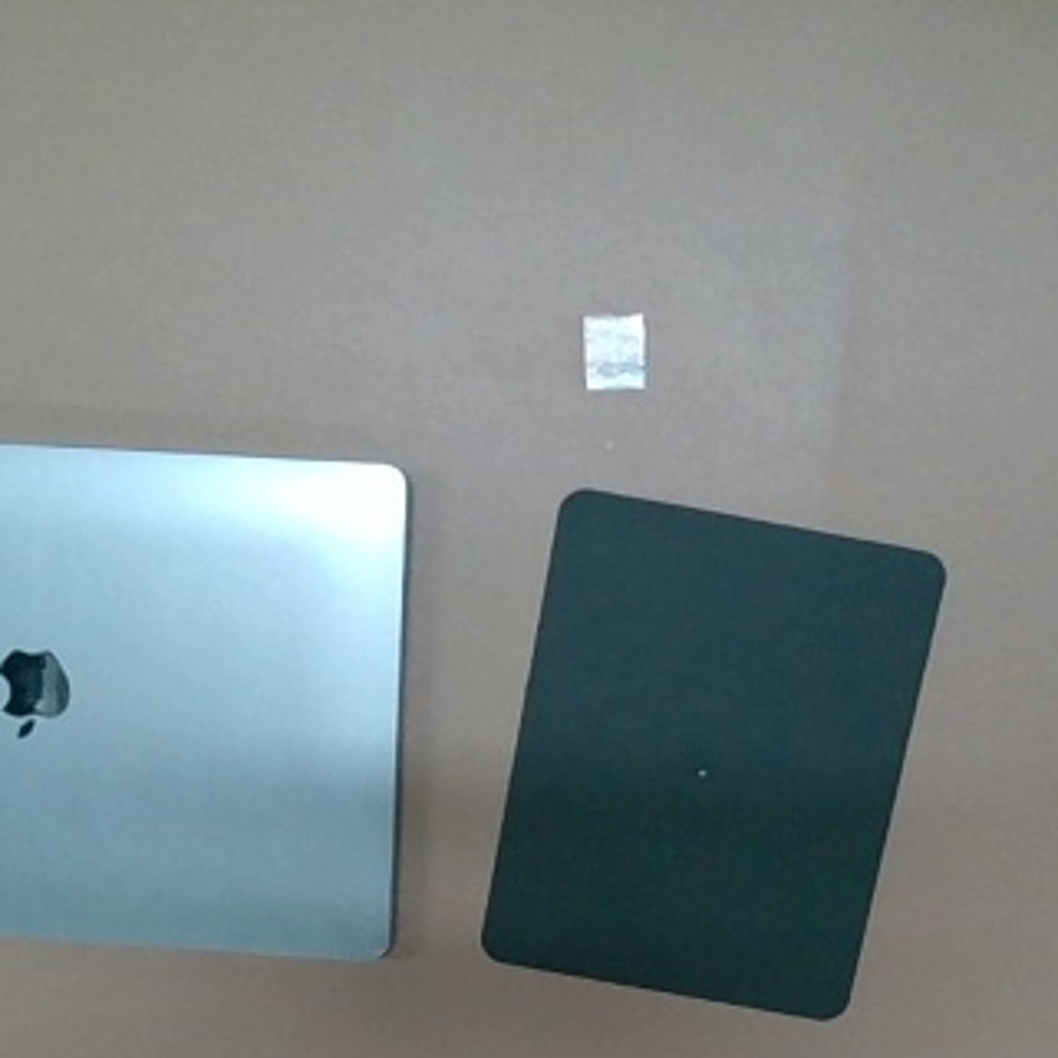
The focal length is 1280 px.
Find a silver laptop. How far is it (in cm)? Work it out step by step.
Position in the image: (28, 690)
Opposite edges: (25, 934), (50, 450)
Size in pixels = √((50 - 25)² + (934 - 450)²) = 485 px
True size ≈ 20.5 cm
Depth = focal length × true size / size in pixels = 1280 × 20.5 / 485 = 54.1 cm
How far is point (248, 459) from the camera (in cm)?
51.6
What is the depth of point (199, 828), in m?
0.538
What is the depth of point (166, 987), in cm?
56.3
